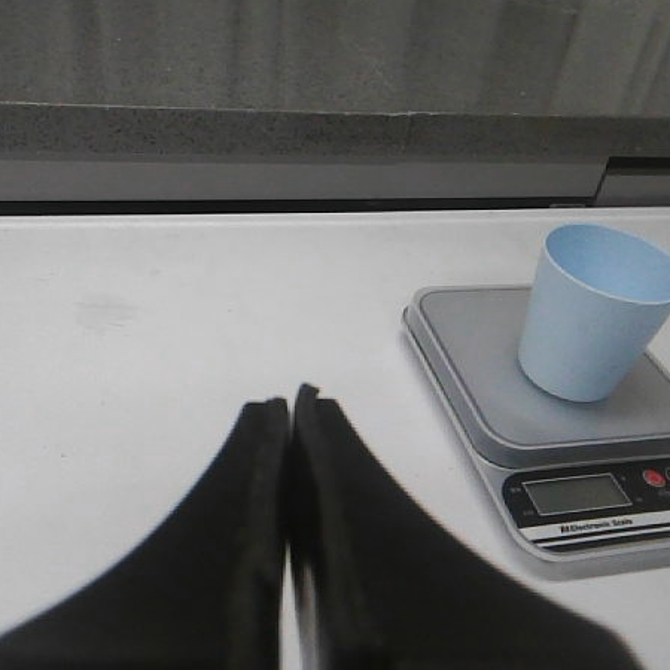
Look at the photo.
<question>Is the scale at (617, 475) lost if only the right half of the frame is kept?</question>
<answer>no</answer>
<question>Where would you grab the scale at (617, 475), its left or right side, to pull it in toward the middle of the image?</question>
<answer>left</answer>
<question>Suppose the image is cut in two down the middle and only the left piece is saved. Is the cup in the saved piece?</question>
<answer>no</answer>
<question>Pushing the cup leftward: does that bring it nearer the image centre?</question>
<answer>yes</answer>
